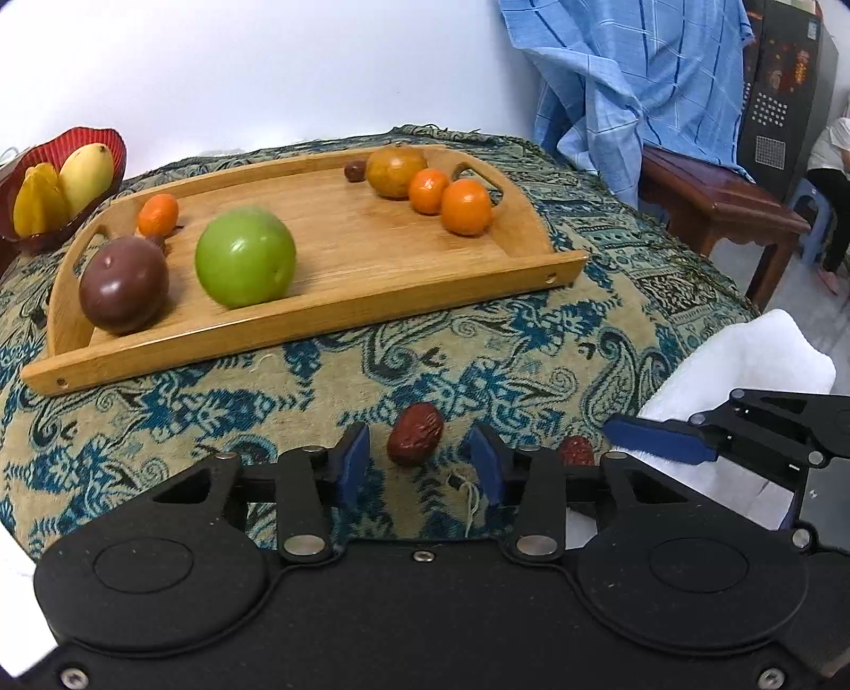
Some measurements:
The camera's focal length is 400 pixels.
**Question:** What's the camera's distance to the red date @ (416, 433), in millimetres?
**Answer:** 170 mm.

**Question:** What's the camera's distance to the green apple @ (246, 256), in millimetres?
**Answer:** 186 mm.

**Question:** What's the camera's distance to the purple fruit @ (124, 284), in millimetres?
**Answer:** 180 mm.

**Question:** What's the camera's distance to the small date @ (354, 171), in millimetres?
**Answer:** 357 mm.

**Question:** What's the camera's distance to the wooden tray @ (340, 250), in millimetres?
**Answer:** 273 mm.

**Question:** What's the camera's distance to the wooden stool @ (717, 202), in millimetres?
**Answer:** 463 mm.

